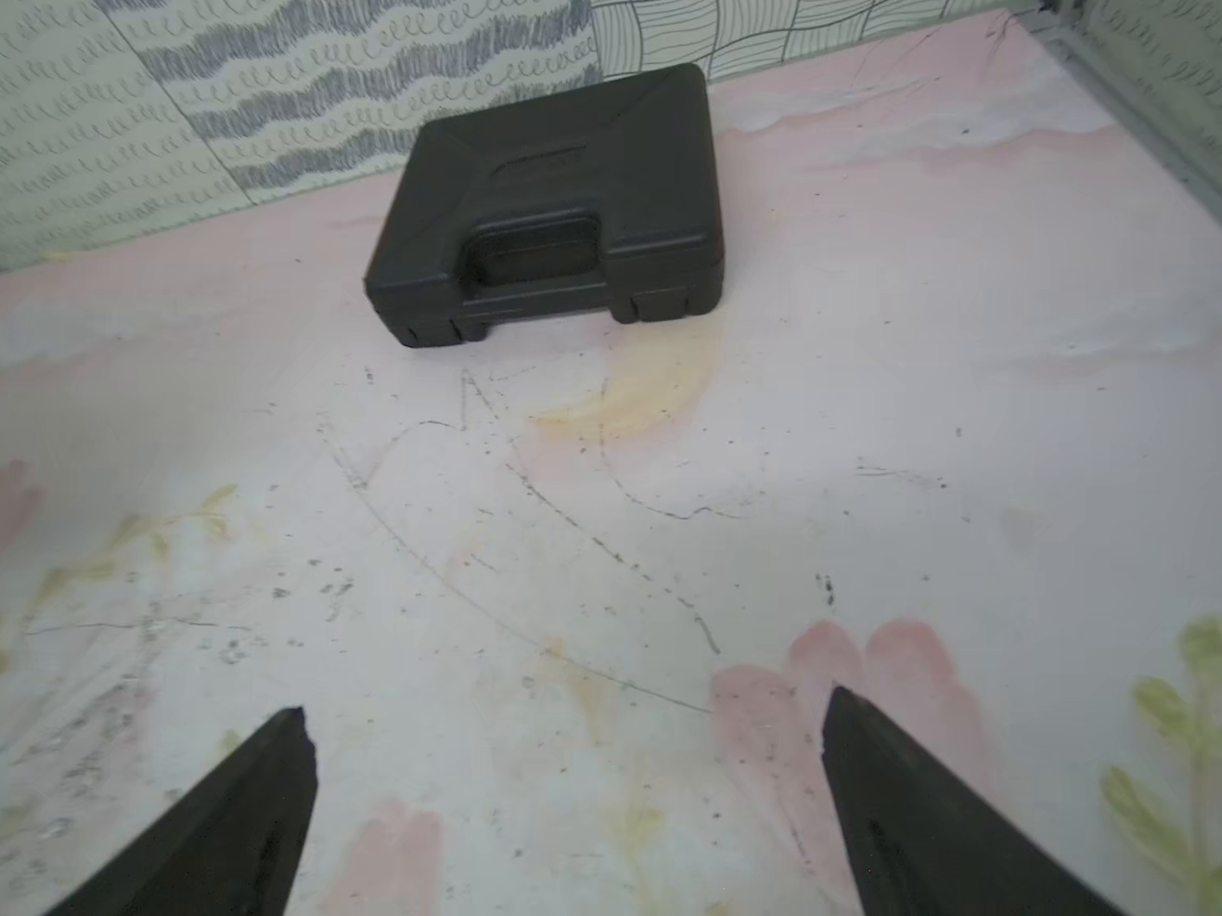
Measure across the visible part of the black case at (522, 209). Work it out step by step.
Physical span ≈ 22.3 cm
Endpoints: (385, 226), (716, 187)
Span in the image = √((716 − 385)² + (226 − 187)²) = 333 px
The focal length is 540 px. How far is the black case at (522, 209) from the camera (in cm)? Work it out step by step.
Depth = focal length × physical span ÷ span in the image = 540 × 22.3 ÷ 333 = 36.2 cm
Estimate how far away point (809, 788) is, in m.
0.22
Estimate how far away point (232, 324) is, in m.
0.48
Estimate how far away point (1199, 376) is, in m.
0.26
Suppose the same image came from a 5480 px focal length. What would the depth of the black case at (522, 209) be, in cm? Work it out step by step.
Depth = focal length × physical span ÷ span in the image = 5480 × 22.3 ÷ 333 = 367.0 cm
